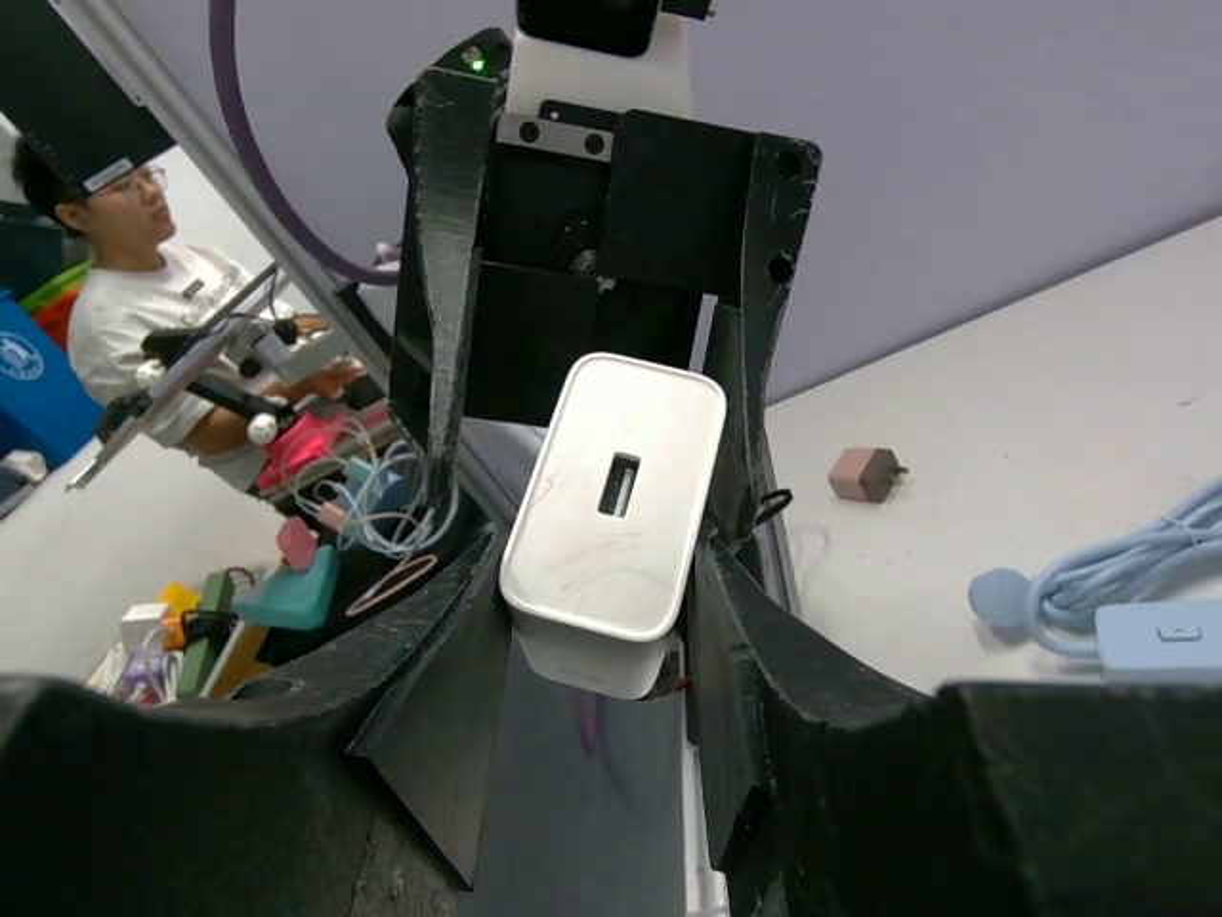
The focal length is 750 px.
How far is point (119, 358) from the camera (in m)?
1.956
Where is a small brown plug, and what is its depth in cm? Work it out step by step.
Pixel: (863, 476)
Endpoints: (831, 472), (900, 477)
Apparent size = √((900 - 831)² + (477 - 472)²) = 69 px
True size ≈ 5.6 cm
Depth = focal length · true size / apparent size = 750 · 5.6 / 69 = 60.9 cm
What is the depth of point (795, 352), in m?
0.782
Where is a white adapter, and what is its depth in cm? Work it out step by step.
Pixel: (596, 564)
Endpoints: (564, 683), (651, 364)
Apparent size = √((651 - 564)² + (683 - 364)²) = 331 px
True size ≈ 6.3 cm
Depth = focal length · true size / apparent size = 750 · 6.3 / 331 = 14.3 cm
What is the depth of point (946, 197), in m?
0.687
